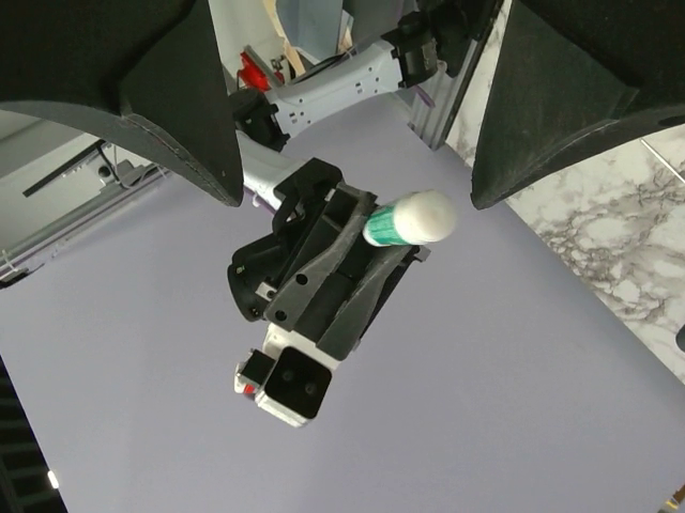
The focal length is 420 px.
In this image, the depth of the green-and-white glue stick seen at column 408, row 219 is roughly one hundred forty-three millimetres.
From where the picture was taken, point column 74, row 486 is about six hundred sixty-eight millimetres away.
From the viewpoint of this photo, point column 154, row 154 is ninety-five millimetres away.
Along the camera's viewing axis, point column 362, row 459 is seven hundred one millimetres out.
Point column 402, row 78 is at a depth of six hundred sixteen millimetres.
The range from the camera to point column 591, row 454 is seven hundred twenty millimetres.
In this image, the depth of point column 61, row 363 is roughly seven hundred thirty-nine millimetres.
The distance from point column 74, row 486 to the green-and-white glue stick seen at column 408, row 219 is seven hundred ninety-four millimetres.
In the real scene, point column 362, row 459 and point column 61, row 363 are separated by five hundred fifty-five millimetres, point to point.
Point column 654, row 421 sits seven hundred forty-three millimetres from the camera.
